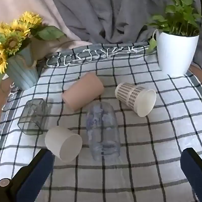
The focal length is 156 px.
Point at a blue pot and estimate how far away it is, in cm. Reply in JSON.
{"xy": [22, 71], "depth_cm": 47.6}
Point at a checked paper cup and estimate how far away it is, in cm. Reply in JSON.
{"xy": [136, 98], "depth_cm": 36.8}
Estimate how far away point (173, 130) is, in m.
0.363
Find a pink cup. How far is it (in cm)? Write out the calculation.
Location: (83, 94)
Edges: (67, 106), (99, 78)
Size in the image = √((99 - 67)² + (106 - 78)²) = 43 px
Physical size ≈ 11.4 cm
Depth = focal length · physical size / size in the image = 156 · 11.4 / 43 = 41.4 cm
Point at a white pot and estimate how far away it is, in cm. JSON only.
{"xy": [176, 45], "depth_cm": 40.9}
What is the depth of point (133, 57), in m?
0.604
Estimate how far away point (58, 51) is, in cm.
60.6
